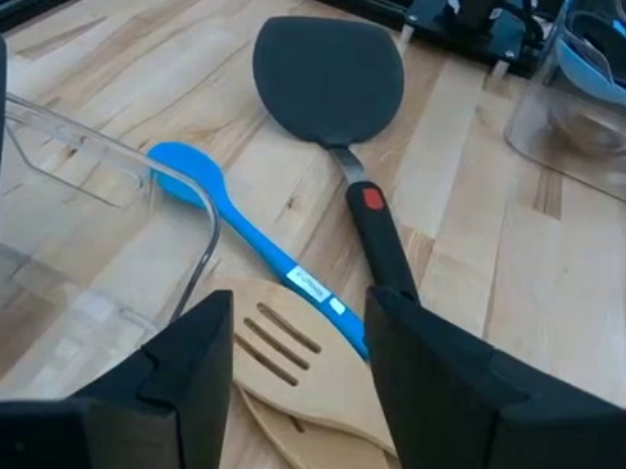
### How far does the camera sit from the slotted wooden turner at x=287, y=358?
That's 25.7 cm.

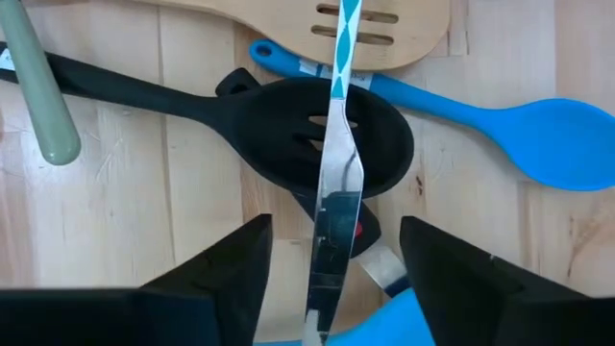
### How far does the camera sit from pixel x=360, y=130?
That's 14.7 cm.

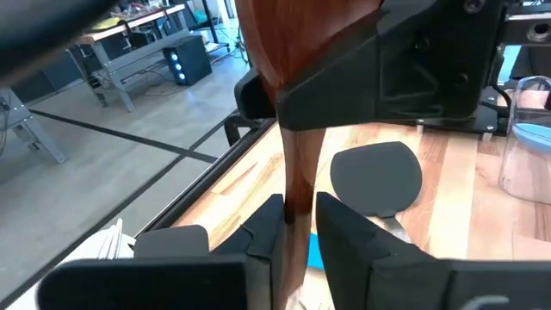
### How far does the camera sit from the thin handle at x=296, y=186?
That's 9.3 cm.

